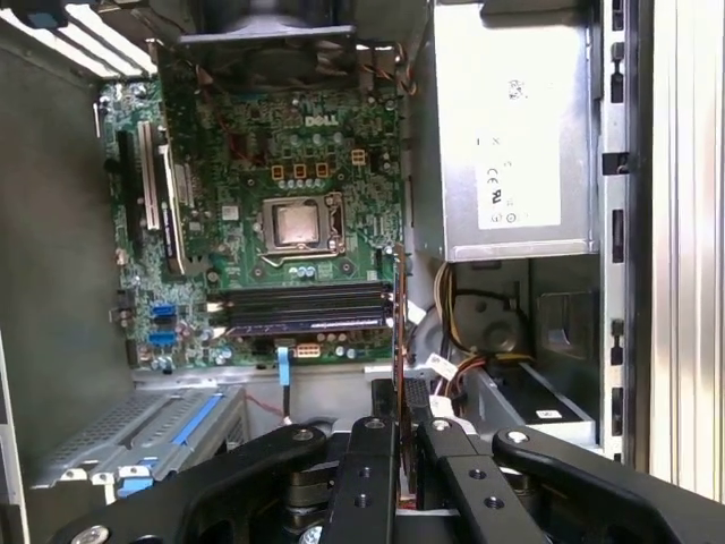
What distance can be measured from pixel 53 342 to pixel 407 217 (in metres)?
0.278

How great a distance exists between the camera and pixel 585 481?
9.2 centimetres

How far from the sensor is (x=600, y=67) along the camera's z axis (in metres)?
0.218

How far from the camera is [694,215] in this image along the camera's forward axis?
21.6 cm

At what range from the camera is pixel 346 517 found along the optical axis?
0.076 meters

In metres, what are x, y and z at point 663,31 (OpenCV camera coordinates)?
(0.141, -0.116, 0.209)

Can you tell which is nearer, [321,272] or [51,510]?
[51,510]

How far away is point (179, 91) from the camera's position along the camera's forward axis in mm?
322

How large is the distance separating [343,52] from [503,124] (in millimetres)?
100

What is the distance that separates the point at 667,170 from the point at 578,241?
52 mm

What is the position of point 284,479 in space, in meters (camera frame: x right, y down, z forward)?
(-0.018, 0.048, 0.105)

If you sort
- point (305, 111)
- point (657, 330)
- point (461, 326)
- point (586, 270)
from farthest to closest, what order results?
point (461, 326), point (305, 111), point (586, 270), point (657, 330)

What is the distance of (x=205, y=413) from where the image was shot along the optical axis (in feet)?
1.112

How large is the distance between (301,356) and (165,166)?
0.181 m

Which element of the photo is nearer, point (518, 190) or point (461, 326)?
point (518, 190)

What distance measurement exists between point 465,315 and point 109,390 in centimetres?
30.3

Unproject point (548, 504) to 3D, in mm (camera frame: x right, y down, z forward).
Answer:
(42, 52, 101)

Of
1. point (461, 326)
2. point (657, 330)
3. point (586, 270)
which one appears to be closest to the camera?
point (657, 330)

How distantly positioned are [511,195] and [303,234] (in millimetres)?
189

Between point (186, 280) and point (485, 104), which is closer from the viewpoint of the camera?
point (485, 104)

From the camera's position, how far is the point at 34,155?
29.5 cm

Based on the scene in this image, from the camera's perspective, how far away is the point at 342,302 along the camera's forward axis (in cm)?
37.7

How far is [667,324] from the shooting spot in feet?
0.730
